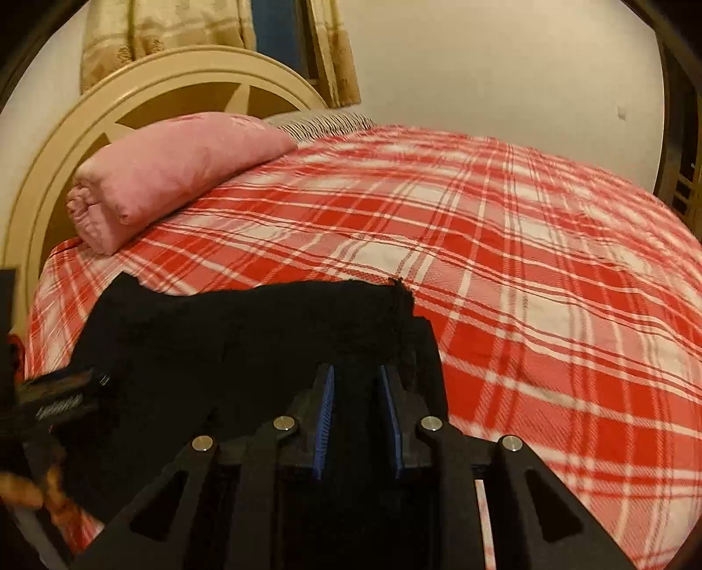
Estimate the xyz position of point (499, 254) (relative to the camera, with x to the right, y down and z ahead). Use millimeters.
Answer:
(155, -50, 255)

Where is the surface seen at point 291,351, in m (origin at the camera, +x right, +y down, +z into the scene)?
(-0.031, 0.025, 0.129)

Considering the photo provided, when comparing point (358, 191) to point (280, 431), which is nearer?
point (280, 431)

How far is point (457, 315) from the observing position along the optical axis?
0.644 ft

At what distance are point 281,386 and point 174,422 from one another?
0.066 metres

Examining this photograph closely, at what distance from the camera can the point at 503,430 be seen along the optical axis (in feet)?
0.419

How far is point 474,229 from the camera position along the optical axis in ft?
0.958

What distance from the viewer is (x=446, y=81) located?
1191 millimetres

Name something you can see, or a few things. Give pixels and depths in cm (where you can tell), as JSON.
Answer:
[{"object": "white wall", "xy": [504, 61]}, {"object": "pants", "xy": [246, 333], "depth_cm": 14.2}, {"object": "cream arched headboard", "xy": [184, 83]}]

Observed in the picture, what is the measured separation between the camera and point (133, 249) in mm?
348

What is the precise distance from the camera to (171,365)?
135mm

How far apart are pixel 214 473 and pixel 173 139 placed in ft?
1.971

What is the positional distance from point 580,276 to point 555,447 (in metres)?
0.205

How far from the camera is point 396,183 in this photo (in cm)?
40.4

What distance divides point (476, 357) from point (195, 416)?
0.174 meters

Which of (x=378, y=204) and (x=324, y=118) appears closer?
(x=378, y=204)

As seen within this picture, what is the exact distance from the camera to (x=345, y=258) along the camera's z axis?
0.851 ft

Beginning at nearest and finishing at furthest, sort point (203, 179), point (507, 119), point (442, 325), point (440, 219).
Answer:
point (442, 325) → point (440, 219) → point (203, 179) → point (507, 119)
